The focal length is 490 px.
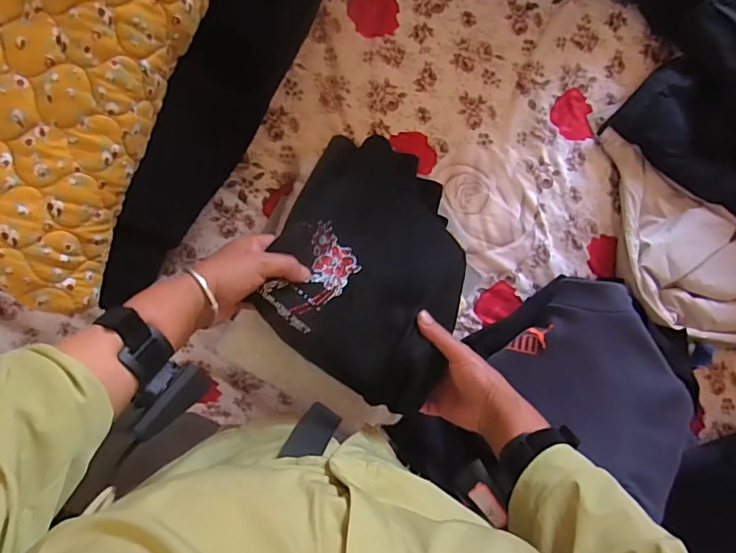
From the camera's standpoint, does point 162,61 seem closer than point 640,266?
Yes

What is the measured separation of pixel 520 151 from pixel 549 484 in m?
0.483

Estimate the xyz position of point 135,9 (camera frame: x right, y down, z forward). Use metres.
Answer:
(-0.176, -0.203, 0.375)

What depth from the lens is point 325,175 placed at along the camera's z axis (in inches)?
22.00

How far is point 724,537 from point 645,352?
35.7 cm

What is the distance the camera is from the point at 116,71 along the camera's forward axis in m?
0.383

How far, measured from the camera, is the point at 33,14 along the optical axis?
0.360m

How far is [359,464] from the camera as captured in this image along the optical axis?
300mm

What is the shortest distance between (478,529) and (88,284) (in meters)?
0.372

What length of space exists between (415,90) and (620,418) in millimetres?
502

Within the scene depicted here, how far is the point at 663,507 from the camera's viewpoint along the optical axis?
527 millimetres

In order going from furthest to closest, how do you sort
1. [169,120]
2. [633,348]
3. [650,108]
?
[650,108] → [633,348] → [169,120]

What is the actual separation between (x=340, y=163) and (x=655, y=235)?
18.53 inches

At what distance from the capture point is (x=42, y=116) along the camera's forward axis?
375mm

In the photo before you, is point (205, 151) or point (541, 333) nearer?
point (205, 151)

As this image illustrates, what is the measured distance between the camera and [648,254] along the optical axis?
2.265ft

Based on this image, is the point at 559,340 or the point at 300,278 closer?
the point at 300,278

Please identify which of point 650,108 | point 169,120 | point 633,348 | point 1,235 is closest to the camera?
point 1,235

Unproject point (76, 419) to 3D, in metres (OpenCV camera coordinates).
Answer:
(-0.182, 0.089, 0.309)

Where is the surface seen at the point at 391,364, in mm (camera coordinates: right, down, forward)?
(23, 86, 481)

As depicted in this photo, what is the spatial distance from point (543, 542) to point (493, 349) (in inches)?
12.22

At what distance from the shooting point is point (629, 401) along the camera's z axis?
579 mm

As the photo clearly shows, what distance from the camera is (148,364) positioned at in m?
0.373
